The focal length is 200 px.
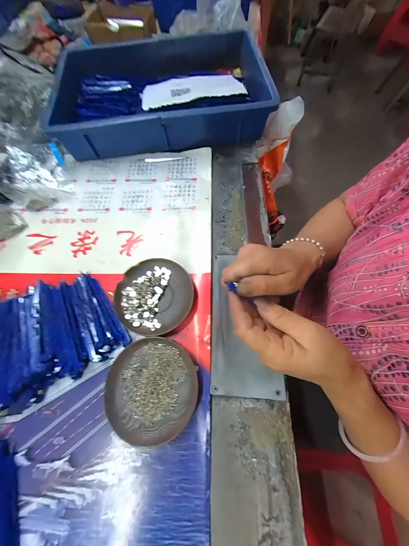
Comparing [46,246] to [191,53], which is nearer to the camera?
[46,246]

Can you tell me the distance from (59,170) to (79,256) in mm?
202

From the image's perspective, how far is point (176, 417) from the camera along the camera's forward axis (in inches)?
9.45

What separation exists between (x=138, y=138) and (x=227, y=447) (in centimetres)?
50.7

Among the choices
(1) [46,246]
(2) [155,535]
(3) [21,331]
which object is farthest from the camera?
(1) [46,246]

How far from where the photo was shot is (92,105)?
1.408ft

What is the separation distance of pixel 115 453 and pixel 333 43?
288.8cm

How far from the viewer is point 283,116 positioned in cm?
67.5

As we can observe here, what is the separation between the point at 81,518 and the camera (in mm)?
219

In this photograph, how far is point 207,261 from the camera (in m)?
0.319

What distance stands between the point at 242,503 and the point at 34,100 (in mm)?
735

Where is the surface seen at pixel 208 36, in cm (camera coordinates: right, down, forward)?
(0.8, -52.5, 43.6)

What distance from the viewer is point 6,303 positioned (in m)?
0.284

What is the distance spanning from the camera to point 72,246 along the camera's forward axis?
0.344 metres

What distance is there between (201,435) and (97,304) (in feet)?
0.741

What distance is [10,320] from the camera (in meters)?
0.272

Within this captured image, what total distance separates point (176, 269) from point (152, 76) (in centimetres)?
57.8

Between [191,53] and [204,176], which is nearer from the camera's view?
[204,176]

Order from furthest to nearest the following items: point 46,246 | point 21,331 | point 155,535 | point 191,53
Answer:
point 191,53, point 46,246, point 21,331, point 155,535

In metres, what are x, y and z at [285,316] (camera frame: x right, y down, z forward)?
(0.079, 0.042, 0.190)

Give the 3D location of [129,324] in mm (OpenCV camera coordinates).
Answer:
(-107, 73, 280)

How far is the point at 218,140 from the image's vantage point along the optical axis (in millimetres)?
401

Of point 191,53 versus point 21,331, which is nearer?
point 21,331
